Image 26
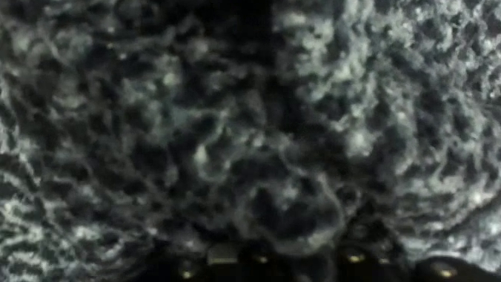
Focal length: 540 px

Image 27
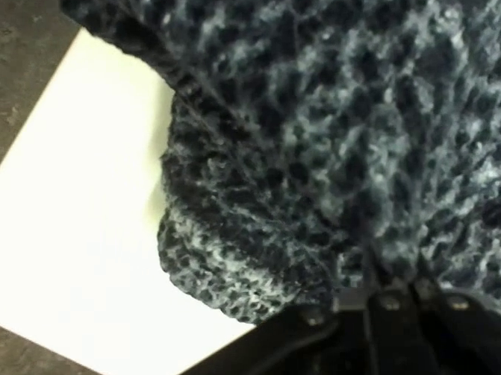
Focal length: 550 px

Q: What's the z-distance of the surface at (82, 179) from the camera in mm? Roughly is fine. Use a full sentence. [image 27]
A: Along the camera's viewing axis, the surface at (82, 179) is 337 mm out.
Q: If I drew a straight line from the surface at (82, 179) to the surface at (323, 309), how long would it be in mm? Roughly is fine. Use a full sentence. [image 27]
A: The segment joining the surface at (82, 179) and the surface at (323, 309) has a length of 248 mm.
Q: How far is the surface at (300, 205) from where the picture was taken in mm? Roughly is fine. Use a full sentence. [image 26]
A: Seen from the camera, the surface at (300, 205) lies at a depth of 111 mm.
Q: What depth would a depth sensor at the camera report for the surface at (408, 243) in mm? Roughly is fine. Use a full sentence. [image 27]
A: Seen from the camera, the surface at (408, 243) lies at a depth of 147 mm.
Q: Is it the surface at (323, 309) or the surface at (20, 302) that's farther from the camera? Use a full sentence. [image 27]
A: Of the surface at (323, 309) and the surface at (20, 302), the one sitting further away is the surface at (20, 302).
